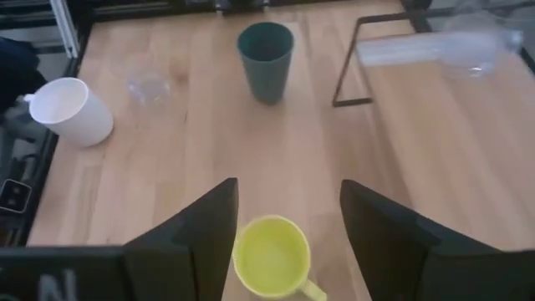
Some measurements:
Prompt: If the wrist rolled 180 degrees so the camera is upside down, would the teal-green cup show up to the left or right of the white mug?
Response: left

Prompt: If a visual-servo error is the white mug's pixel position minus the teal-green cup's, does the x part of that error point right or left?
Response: left

